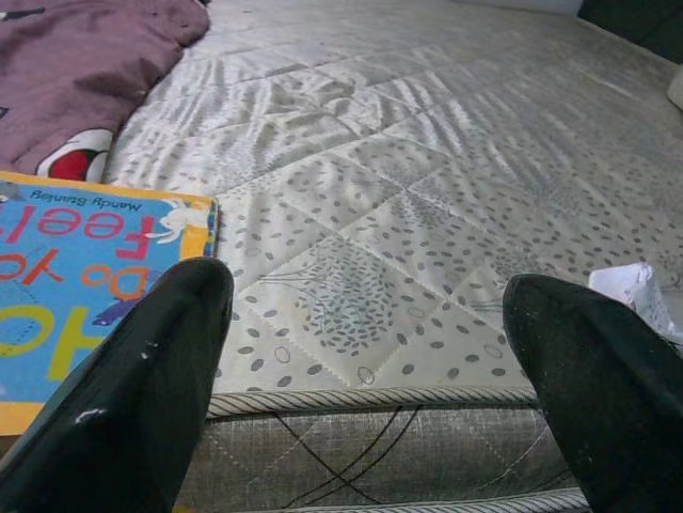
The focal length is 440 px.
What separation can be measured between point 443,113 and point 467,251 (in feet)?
0.960

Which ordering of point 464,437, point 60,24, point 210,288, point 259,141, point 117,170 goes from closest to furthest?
point 210,288, point 464,437, point 117,170, point 259,141, point 60,24

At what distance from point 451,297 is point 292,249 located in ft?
0.390

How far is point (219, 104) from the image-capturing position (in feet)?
1.624

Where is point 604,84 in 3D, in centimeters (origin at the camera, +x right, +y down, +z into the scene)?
(50.0, -33.0, 83.3)

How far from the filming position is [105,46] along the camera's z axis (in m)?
0.510

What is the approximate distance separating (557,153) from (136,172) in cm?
46.8

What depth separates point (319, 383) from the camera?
0.783 feet

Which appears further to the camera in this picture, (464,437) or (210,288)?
(464,437)

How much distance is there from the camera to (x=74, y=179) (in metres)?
0.319

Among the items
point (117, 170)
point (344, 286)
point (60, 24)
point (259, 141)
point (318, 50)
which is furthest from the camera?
point (318, 50)

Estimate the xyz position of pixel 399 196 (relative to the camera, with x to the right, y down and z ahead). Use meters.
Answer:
(0.050, -0.055, 0.396)

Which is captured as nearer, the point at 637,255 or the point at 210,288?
the point at 210,288

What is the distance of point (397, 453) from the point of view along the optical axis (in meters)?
0.232

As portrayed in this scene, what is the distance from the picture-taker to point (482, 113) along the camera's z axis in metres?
0.593

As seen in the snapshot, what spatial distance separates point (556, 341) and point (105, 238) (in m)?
0.277

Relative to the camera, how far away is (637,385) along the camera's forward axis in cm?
6.1

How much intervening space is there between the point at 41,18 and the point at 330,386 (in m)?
0.608

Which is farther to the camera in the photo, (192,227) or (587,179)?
(587,179)

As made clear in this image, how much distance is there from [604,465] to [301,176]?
0.356 metres

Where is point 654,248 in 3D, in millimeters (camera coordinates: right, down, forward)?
(281, -7, 392)

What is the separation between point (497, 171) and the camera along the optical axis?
0.464 m

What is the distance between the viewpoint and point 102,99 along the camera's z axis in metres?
0.406
